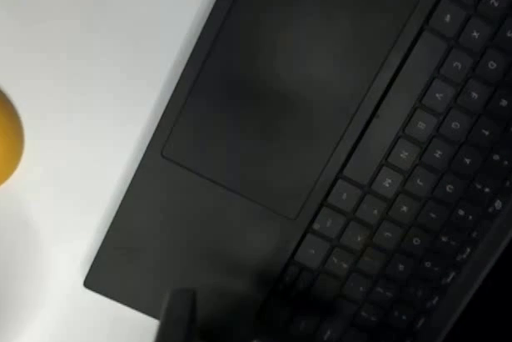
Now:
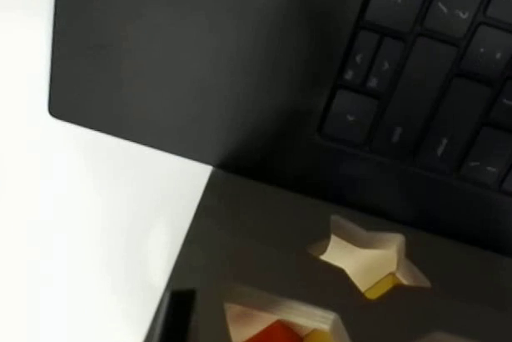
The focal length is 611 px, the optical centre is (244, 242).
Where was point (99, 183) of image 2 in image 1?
[97, 334]
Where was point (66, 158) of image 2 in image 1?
[77, 314]
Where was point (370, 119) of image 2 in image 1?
[289, 313]
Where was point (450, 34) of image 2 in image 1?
[336, 273]
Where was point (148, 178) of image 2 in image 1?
[134, 334]
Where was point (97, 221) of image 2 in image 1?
out of view
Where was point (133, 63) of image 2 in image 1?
[151, 262]
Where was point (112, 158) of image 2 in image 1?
[112, 318]
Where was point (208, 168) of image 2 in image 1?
hidden
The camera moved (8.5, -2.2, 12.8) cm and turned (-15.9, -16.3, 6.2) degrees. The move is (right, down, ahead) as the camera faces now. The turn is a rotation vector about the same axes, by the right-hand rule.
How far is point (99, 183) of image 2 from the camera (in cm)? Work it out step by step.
Same point in image 1: (97, 334)
Lens distortion: small
With the camera's turn undone = (97, 334) rotated by (15.9, 16.3, -6.2) degrees = (276, 168)
Disparity in x = 276 - 99 = 177 px
Pixels from centre = 276 - 244 = 32 px
Depth = (focal length · move right - pixels from centre · move ahead) / disparity = (611 · 8.5 - 32 · 12.8) / 177 = (5193.5 - 409.6) / 177 = 4783.9 / 177 = 27.0 cm
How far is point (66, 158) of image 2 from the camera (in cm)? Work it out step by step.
Same point in image 1: (77, 314)
Lens distortion: small
With the camera's turn undone = (77, 314) rotated by (15.9, 16.3, -6.2) degrees = (255, 151)
Disparity in x = 255 - 66 = 189 px
Pixels from centre = 255 - 244 = 11 px
Depth = (focal length · move right - pixels from centre · move ahead) / disparity = (611 · 8.5 - 11 · 12.8) / 189 = (5193.5 - 140.8) / 189 = 5052.7 / 189 = 26.7 cm
